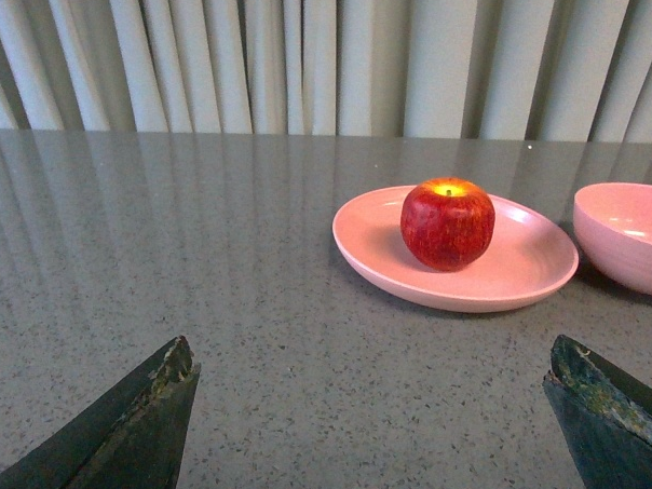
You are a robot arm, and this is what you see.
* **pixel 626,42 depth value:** 65 centimetres
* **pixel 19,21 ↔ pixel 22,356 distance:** 63 centimetres
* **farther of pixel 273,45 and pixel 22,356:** Pixel 273,45
